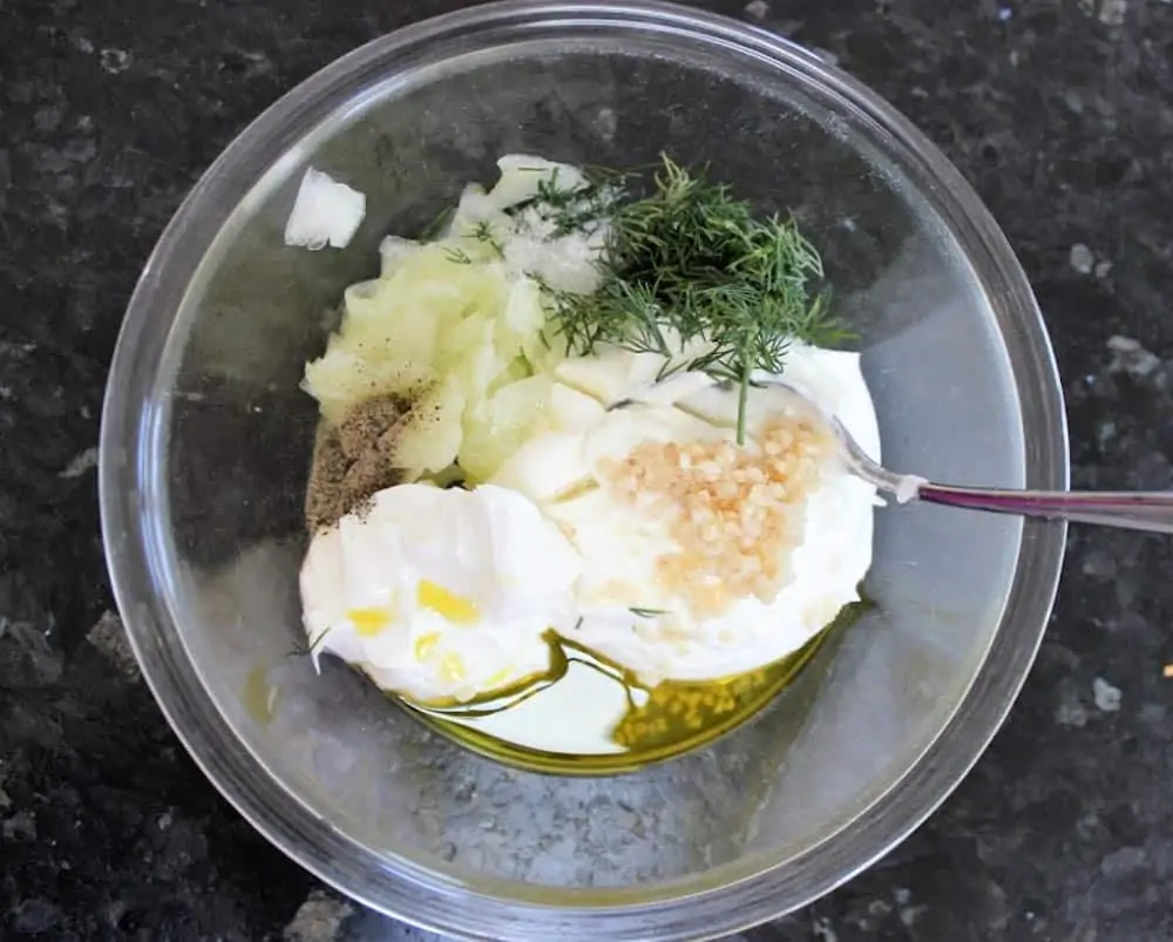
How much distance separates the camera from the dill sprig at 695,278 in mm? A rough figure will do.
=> 541
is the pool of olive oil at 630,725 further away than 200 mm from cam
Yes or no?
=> yes
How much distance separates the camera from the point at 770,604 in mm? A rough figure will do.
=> 537
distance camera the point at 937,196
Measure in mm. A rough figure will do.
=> 557
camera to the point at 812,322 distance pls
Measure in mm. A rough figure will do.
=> 555
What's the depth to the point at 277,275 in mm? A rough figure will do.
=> 554
